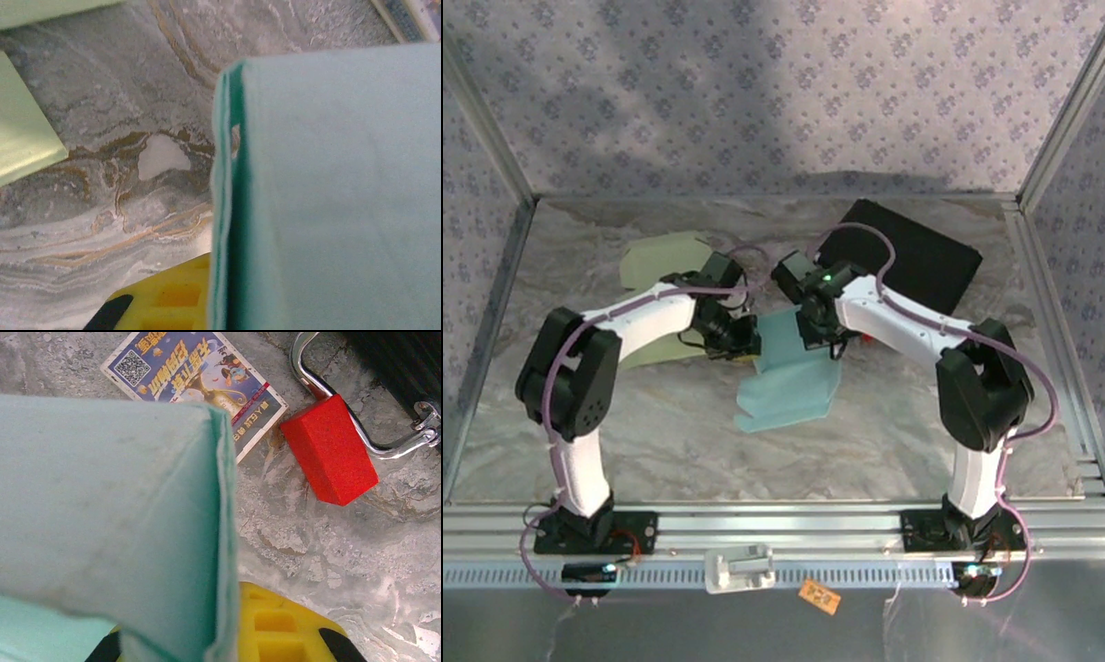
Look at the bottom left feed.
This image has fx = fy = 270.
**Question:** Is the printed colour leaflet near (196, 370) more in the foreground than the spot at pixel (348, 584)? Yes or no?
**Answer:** Yes

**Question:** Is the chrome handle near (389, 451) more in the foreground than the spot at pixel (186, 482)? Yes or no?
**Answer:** No

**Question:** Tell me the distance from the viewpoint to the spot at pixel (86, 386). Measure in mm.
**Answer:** The spot at pixel (86, 386) sits about 153 mm away.

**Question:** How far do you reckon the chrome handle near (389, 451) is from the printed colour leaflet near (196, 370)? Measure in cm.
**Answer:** Approximately 13.8 cm.

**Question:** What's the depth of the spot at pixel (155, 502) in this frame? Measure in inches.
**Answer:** That's 5.3 in.

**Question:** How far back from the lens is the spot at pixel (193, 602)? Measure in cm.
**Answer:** About 7.7 cm.

